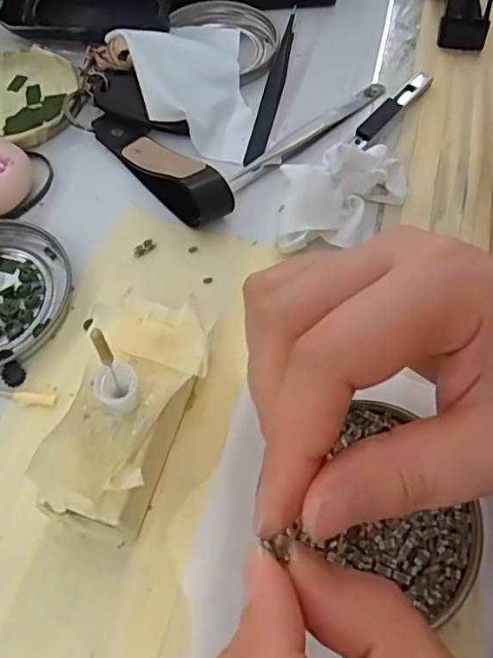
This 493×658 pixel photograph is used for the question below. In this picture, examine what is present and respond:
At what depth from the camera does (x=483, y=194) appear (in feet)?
0.972

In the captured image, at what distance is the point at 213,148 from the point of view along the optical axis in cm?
30.8

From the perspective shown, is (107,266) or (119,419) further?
(107,266)

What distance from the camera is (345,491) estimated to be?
0.464ft

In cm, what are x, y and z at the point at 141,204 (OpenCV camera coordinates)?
(-5.4, -6.6, 29.7)

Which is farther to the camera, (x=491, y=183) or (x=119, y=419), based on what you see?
(x=491, y=183)

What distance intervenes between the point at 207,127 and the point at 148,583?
0.216 m

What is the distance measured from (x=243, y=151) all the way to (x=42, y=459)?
190 millimetres

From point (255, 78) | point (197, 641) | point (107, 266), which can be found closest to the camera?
point (197, 641)

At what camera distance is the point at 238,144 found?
1.029 ft

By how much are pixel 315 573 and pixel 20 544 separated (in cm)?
13.2

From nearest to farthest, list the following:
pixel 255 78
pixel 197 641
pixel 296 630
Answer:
1. pixel 296 630
2. pixel 197 641
3. pixel 255 78

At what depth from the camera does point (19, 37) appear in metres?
0.355

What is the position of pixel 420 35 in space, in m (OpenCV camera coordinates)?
(0.115, -0.194, 0.349)

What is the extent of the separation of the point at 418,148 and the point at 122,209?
164 millimetres

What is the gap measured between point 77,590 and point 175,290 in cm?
12.2

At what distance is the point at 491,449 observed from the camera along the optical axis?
147mm

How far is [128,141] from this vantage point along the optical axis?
0.315 m

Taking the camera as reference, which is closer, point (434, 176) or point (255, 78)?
point (434, 176)

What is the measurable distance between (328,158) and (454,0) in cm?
15.1

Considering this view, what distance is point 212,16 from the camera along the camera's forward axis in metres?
0.366

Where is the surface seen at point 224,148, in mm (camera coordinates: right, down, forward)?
(-12, -101, 309)

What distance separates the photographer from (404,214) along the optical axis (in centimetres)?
28.7
